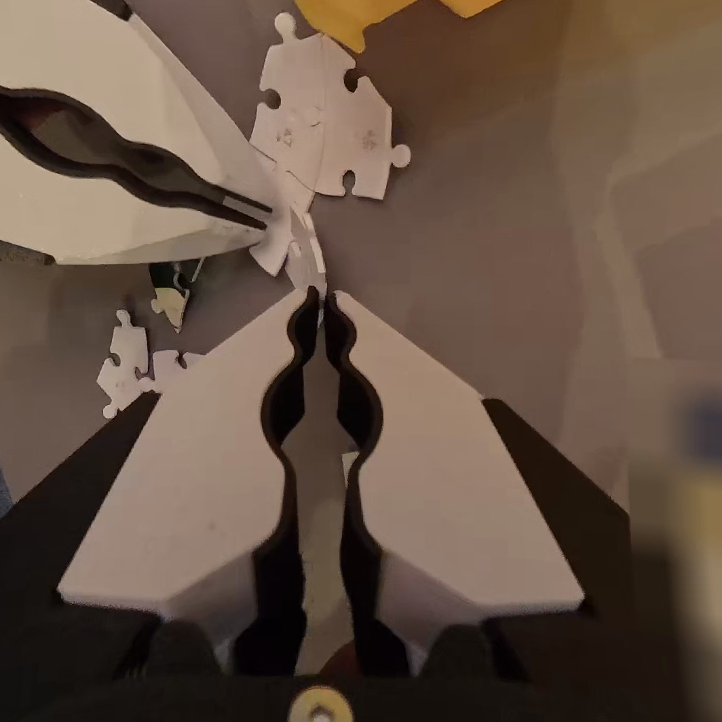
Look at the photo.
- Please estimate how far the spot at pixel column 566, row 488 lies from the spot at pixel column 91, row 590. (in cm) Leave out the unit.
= 6.5
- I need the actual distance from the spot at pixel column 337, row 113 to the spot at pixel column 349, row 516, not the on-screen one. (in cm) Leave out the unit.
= 12.0
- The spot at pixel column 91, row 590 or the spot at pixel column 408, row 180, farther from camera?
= spot at pixel column 408, row 180
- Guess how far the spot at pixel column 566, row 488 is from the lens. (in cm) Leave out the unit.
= 8.2
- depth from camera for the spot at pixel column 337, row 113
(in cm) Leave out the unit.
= 15.3
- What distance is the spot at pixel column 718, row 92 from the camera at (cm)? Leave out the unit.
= 12.0
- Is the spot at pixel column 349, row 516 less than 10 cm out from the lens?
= yes
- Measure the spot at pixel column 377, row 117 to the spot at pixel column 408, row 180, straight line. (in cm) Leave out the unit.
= 1.9
